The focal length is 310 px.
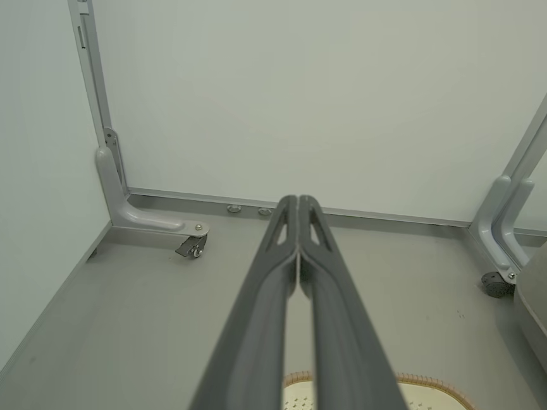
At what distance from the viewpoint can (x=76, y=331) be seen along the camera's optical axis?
56.7 cm

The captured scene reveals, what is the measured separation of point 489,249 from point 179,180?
78.1 centimetres

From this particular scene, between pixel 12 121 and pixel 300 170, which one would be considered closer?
pixel 12 121

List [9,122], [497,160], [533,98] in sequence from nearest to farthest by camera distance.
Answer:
[9,122], [533,98], [497,160]

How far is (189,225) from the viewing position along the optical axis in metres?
0.70

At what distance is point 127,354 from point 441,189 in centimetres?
76.3

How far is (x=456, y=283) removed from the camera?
0.74 metres

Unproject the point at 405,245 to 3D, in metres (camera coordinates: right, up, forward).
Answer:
(0.361, -0.111, 0.835)

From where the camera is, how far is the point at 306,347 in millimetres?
575

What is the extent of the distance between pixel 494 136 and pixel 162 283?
80.1 centimetres

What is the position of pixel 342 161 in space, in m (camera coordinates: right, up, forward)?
(0.163, 0.102, 0.721)

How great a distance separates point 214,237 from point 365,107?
469 mm

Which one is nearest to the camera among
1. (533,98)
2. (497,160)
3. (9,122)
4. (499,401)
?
(9,122)

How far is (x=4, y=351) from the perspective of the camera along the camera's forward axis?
1.400 feet

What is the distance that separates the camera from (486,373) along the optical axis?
1.853 ft

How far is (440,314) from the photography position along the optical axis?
2.180ft

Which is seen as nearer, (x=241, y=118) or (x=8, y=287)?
(x=8, y=287)

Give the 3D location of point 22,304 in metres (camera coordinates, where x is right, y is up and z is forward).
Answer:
(-0.356, -0.142, 0.452)

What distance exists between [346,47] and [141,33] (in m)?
0.39

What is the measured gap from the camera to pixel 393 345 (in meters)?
0.60

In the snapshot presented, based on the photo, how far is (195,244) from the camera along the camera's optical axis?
0.70 meters

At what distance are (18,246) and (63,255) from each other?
107mm

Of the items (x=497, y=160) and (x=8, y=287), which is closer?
(x=8, y=287)
